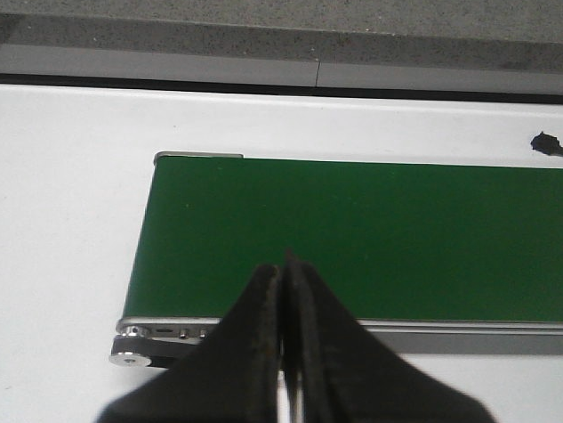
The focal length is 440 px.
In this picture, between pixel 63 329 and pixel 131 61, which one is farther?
pixel 131 61

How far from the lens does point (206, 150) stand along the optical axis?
1.610 ft

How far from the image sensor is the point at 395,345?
383 millimetres

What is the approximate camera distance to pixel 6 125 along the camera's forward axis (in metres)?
0.492

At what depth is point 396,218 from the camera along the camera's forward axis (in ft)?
1.217

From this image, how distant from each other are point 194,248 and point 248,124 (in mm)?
223

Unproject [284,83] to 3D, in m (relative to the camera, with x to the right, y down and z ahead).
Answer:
(0.003, -0.163, 0.553)

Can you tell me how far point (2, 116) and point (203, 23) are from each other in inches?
9.97

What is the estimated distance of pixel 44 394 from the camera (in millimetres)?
340

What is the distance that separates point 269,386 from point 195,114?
493 mm

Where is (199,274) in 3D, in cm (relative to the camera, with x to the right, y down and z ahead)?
(-6.1, 4.7, 33.0)

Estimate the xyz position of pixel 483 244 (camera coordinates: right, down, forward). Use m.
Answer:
(0.165, 0.027, 0.362)

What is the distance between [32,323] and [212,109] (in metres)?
0.295

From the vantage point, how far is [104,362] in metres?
0.356

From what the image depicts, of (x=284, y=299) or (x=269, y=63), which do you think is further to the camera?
(x=269, y=63)

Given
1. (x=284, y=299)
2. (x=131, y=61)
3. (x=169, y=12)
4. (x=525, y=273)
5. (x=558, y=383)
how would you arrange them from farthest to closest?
1. (x=131, y=61)
2. (x=169, y=12)
3. (x=558, y=383)
4. (x=525, y=273)
5. (x=284, y=299)

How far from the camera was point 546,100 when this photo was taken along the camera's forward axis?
582mm

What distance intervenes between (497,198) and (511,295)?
0.094 meters

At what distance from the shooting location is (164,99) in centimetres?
53.2

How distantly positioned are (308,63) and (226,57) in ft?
0.317

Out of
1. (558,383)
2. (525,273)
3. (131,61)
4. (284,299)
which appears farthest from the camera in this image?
(131,61)

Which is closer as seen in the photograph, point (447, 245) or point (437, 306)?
point (437, 306)

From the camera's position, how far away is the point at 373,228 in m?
0.364
